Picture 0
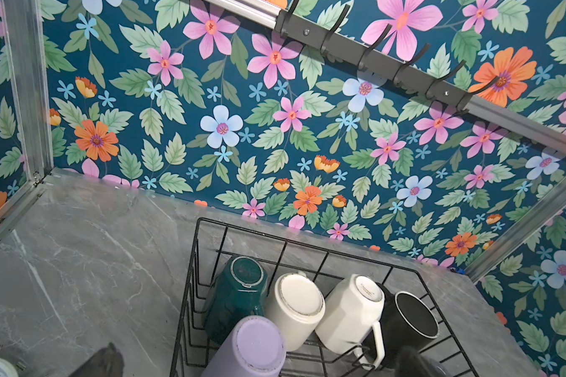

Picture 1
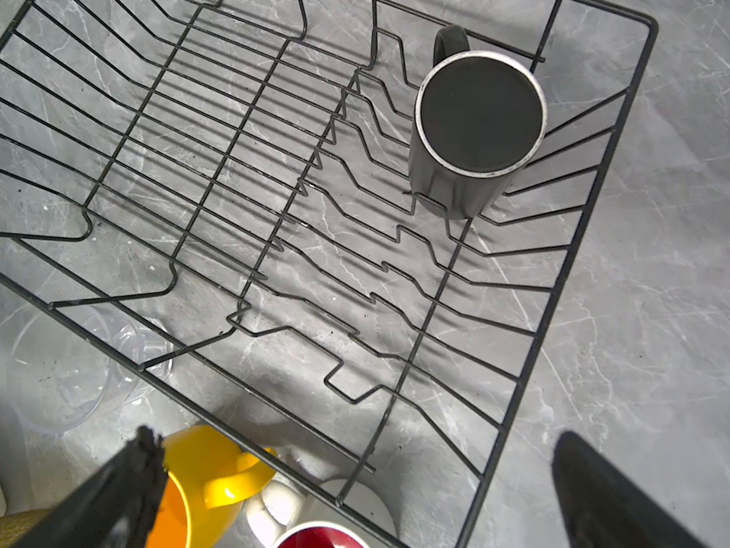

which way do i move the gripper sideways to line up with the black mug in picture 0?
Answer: right
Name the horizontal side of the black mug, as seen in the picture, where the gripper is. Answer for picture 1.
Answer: left
